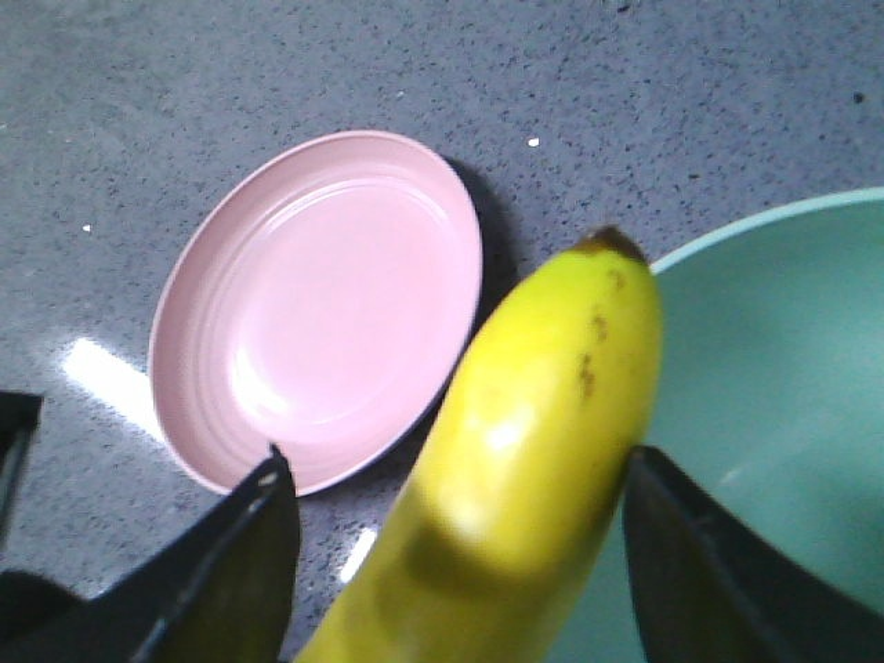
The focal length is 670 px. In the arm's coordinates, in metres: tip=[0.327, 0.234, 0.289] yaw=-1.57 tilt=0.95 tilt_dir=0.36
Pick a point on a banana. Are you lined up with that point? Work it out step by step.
Banana: at (474, 573)
Where the gripper would land if lowered straight down: (451, 500)
Gap right in the picture ~ 0.004 m
Gap up in the picture ~ -0.013 m
Picture right, in the arm's axes = (cos(yaw), sin(yaw)) = (cos(-1.57), sin(-1.57)) = (0.001, -1.000)
Picture up, in the arm's axes = (-sin(yaw), cos(yaw)) = (1.000, 0.001)
Move = gap right * picture right + gap up * picture up = 0.004 * (0.001, -1.000) + (-0.013) * (1.000, 0.001) = (-0.013, -0.004) m
Target = tip + move = (0.327, 0.234) + (-0.013, -0.004) = (0.314, 0.230) m
Distance to move = sqrt((-0.013)**2 + (-0.004)**2) = 0.014 m
Lined up (within 0.02 m)? 0.014 < 0.02, so yes
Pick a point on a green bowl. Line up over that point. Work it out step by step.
Green bowl: at (768, 413)
Where the gripper would land if lowered straight down: (451, 500)
Gap right in the picture ~ 0.053 m
Gap up in the picture ~ 0.050 m
Picture right, in the arm's axes = (cos(yaw), sin(yaw)) = (cos(-1.57), sin(-1.57)) = (0.001, -1.000)
Picture up, in the arm's axes = (-sin(yaw), cos(yaw)) = (1.000, 0.001)
Move = gap right * picture right + gap up * picture up = 0.053 * (0.001, -1.000) + 0.050 * (1.000, 0.001) = (0.050, -0.053) m
Target = tip + move = (0.327, 0.234) + (0.050, -0.053) = (0.377, 0.181) m
Distance to move = sqrt(0.050**2 + (-0.053)**2) = 0.073 m
Lined up before the move (within 0.02 m)? 0.073 >= 0.02, so no
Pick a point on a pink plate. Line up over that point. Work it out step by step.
Pink plate: at (318, 310)
Where the gripper would land if lowered straight down: (451, 500)
Gap right in the picture ~ -0.150 m
Gap up in the picture ~ 0.155 m
Picture right, in the arm's axes = (cos(yaw), sin(yaw)) = (cos(-1.57), sin(-1.57)) = (0.001, -1.000)
Picture up, in the arm's axes = (-sin(yaw), cos(yaw)) = (1.000, 0.001)
Move = gap right * picture right + gap up * picture up = -0.150 * (0.001, -1.000) + 0.155 * (1.000, 0.001) = (0.155, 0.150) m
Target = tip + move = (0.327, 0.234) + (0.155, 0.150) = (0.482, 0.384) m
Distance to move = sqrt(0.155**2 + 0.150**2) = 0.216 m
Lined up before the move (within 0.02 m)? 0.216 >= 0.02, so no
